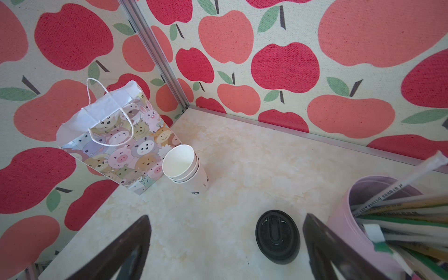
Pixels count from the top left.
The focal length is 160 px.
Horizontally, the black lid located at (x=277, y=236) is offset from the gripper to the right.
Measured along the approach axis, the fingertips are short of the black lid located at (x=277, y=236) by 13.6 cm.
